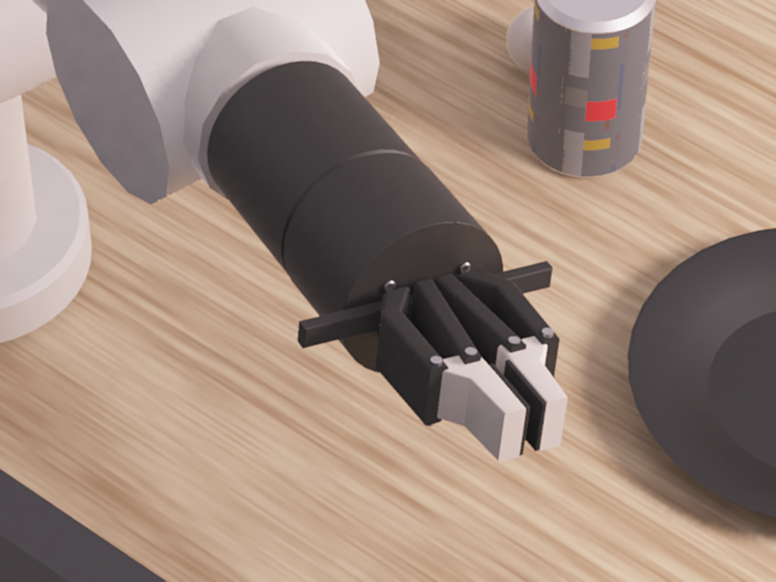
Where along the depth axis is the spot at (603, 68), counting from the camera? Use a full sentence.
From the lens, the spot at (603, 68) is about 5.4 feet away.
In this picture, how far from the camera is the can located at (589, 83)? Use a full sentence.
The can located at (589, 83) lies at roughly 5.4 feet from the camera.
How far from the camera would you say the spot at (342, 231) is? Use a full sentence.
The camera depth at the spot at (342, 231) is 3.9 feet.
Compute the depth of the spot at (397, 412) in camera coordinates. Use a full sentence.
The distance between the lens and the spot at (397, 412) is 5.3 feet.
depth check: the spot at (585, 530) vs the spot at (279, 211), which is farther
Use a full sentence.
Of the spot at (585, 530) and the spot at (279, 211), the more distant from the viewpoint is the spot at (585, 530).
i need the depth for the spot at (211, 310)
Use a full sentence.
The spot at (211, 310) lies at roughly 5.4 feet from the camera.
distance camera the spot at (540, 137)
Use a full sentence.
The camera is separated from the spot at (540, 137) by 5.6 feet.
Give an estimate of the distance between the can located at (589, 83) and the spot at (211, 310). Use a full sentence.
The distance from the can located at (589, 83) to the spot at (211, 310) is 0.8 feet.
